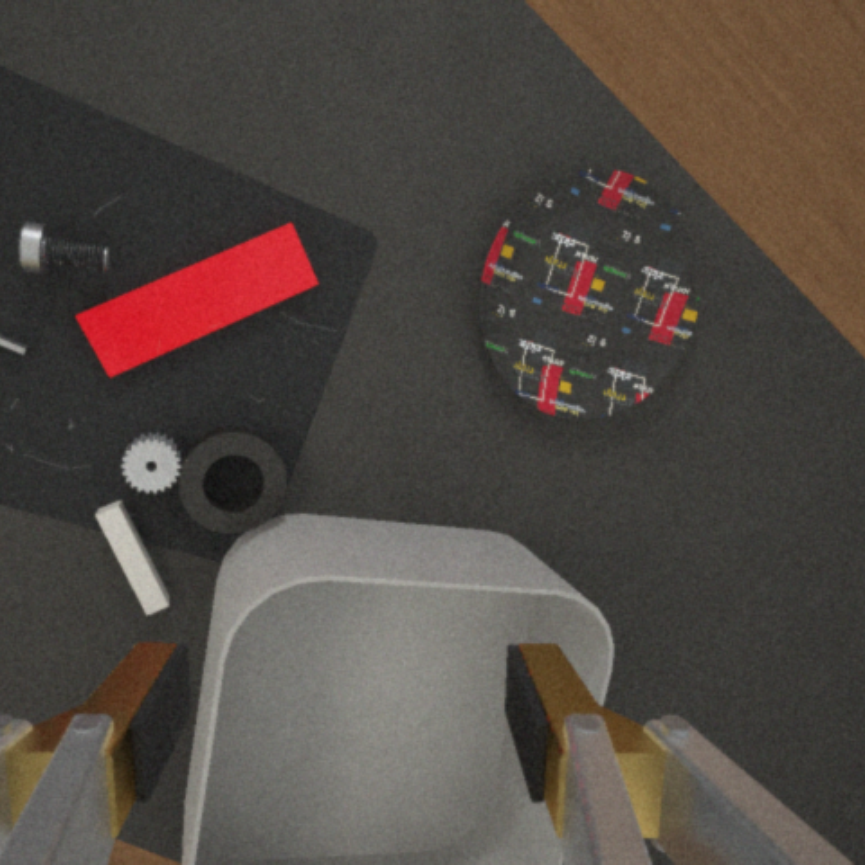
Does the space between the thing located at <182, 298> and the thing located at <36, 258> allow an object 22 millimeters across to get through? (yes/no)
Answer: no
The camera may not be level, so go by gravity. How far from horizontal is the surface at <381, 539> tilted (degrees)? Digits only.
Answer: 90
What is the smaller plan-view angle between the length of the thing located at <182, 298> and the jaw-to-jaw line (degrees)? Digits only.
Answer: 24
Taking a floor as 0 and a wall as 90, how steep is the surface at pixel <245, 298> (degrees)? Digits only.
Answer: 0
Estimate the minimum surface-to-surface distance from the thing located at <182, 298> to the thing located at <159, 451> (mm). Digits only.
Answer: 34
